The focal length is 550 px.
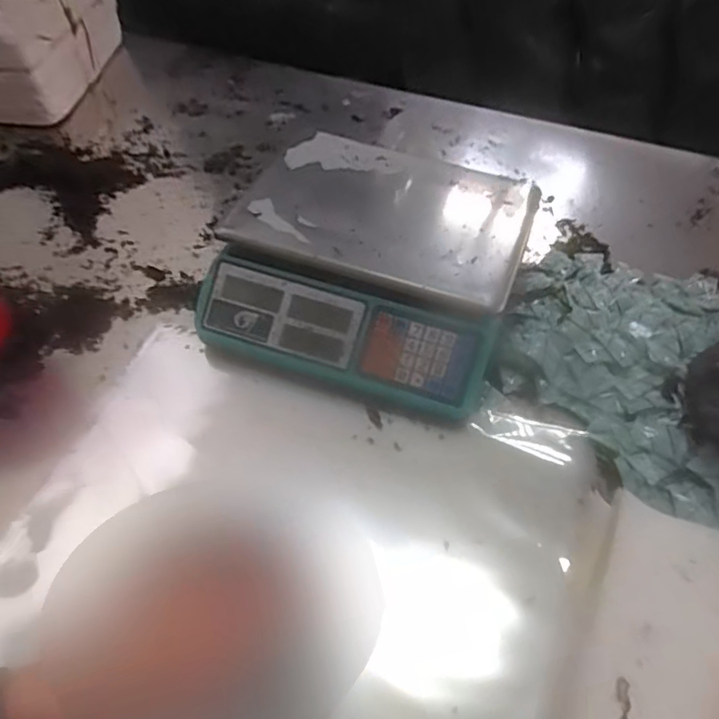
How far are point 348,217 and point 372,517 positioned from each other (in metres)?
0.334

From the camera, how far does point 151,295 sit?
71.9 cm

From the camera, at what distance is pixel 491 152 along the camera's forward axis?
3.071ft

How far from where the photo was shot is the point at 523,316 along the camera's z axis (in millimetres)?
659

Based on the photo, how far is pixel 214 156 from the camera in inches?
35.56

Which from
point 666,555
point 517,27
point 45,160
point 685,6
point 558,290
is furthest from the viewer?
point 517,27

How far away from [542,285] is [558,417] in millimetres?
188

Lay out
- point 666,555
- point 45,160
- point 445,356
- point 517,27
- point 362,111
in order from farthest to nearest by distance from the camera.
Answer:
point 517,27
point 362,111
point 45,160
point 445,356
point 666,555

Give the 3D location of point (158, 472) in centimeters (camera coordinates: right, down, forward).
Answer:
(-20.2, 12.0, 56.3)

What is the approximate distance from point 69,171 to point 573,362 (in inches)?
29.30

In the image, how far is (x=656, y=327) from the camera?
618mm

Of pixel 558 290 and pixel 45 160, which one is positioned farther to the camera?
pixel 45 160

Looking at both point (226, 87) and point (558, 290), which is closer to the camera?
point (558, 290)

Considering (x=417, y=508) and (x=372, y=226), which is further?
(x=372, y=226)

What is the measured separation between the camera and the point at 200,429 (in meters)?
0.592

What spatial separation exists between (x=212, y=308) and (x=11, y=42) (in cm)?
50.9

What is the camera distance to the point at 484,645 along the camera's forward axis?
437 mm

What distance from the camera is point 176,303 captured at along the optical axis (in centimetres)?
70.3

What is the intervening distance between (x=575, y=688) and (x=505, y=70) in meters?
1.566

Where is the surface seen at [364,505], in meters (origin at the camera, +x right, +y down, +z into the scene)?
(0.006, 0.149, 0.534)

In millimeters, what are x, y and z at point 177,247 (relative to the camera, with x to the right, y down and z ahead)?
(-234, -137, 775)

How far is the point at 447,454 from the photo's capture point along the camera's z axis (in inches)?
22.39

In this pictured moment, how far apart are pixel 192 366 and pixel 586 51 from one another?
1.341 m
